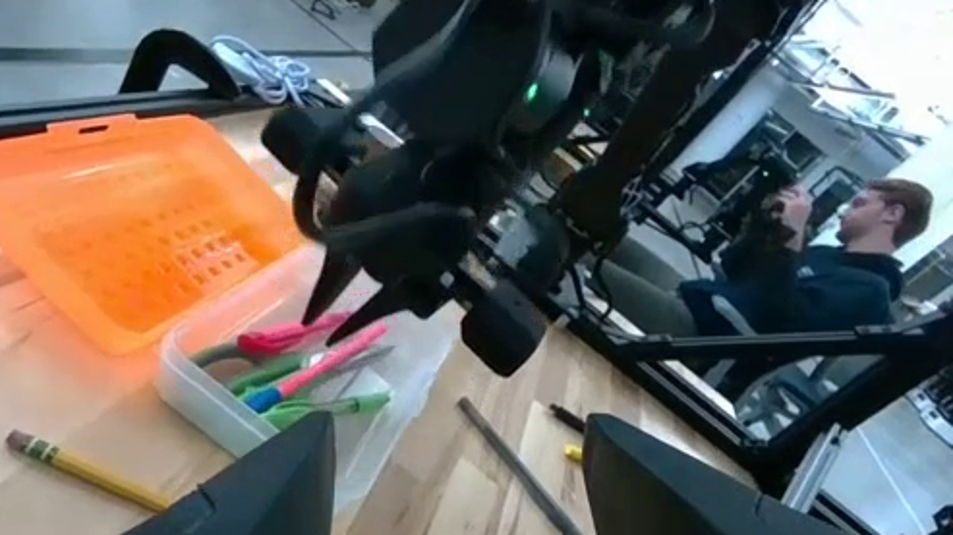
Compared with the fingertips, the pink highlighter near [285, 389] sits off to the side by 85 millimeters to the left.
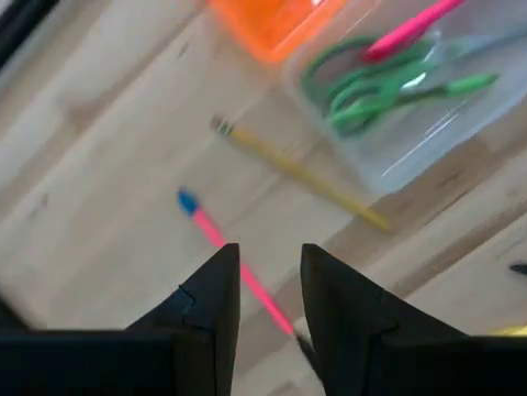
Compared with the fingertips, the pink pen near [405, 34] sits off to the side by 119 millimeters to the right.
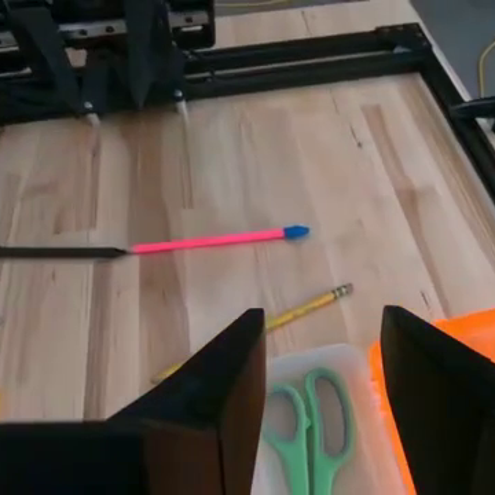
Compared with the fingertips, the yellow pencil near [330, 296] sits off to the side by 36 millimeters to the right.
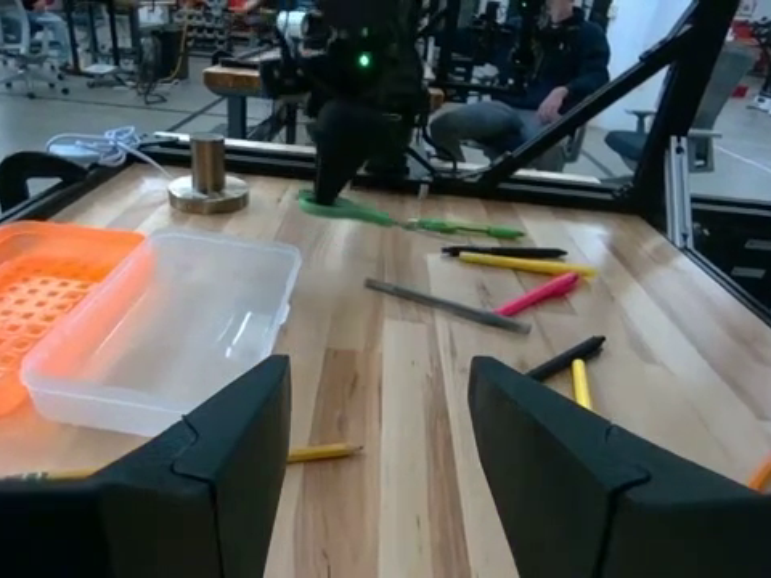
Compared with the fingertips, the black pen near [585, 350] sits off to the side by 181 millimeters to the right.
